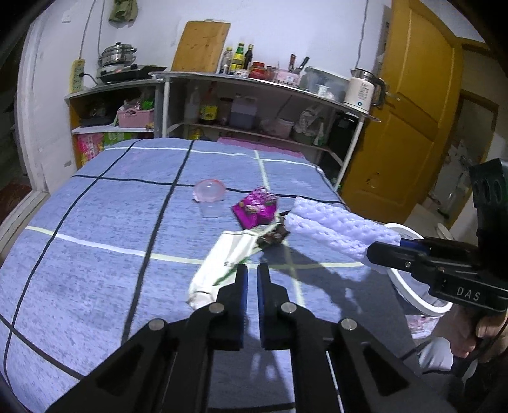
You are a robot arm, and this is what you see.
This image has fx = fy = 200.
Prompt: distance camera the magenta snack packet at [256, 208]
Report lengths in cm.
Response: It's roughly 25.5 centimeters from the lens.

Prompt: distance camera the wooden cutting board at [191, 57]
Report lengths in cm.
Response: It's roughly 88.9 centimeters from the lens.

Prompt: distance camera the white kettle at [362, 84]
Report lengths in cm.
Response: It's roughly 67.8 centimeters from the lens.

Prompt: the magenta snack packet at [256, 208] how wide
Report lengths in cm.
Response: Roughly 5.8 centimeters.

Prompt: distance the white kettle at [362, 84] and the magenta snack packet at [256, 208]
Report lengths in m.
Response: It comes to 0.947 meters.

